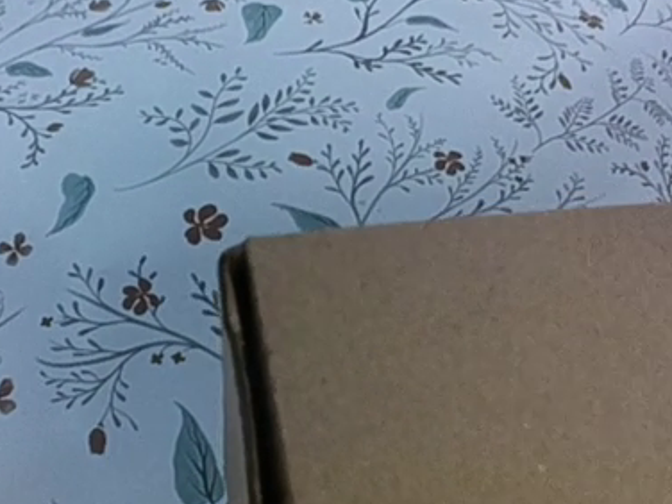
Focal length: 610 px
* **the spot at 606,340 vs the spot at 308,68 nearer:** the spot at 606,340
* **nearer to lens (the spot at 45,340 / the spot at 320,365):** the spot at 320,365
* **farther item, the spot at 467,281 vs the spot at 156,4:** the spot at 156,4
